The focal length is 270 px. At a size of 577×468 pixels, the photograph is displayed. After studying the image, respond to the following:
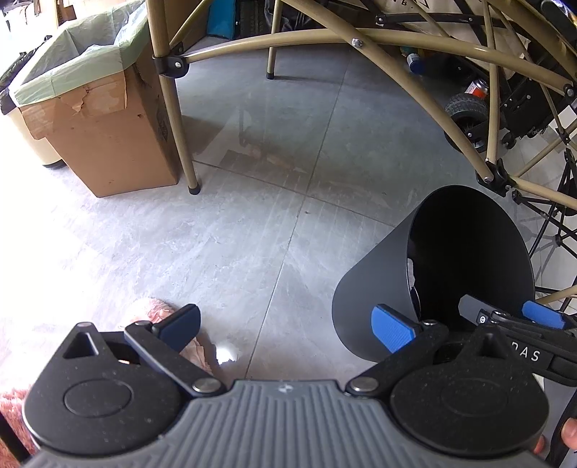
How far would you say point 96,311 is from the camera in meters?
0.42

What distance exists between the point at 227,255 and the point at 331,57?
75.3 cm

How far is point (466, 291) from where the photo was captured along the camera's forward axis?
36.5 cm

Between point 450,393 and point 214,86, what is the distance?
79.4 cm

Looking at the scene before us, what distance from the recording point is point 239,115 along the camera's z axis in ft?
2.01

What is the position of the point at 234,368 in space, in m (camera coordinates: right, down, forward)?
(-0.090, 0.219, 0.421)

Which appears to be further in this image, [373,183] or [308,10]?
[373,183]

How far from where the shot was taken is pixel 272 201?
539mm

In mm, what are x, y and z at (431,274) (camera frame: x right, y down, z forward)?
(264, 62, 442)

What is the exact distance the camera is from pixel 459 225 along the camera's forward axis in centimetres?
33.0

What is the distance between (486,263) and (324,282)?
0.29 m

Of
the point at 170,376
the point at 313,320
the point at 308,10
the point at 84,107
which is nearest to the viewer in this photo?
the point at 170,376

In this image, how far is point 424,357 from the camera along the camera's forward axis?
7.1cm

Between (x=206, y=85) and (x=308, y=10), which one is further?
(x=206, y=85)

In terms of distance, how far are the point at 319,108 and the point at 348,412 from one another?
720mm

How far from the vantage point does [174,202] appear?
1.682 feet

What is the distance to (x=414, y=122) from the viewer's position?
0.69 metres

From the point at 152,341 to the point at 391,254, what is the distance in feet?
0.77

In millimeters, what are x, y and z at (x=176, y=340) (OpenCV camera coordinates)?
(-48, 44, 105)

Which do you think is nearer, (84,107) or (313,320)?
(84,107)

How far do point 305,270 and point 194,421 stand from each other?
17.91 inches

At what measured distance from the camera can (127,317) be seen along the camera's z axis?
417mm

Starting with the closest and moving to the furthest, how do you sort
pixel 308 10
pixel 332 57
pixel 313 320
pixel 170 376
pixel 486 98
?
1. pixel 170 376
2. pixel 308 10
3. pixel 313 320
4. pixel 486 98
5. pixel 332 57
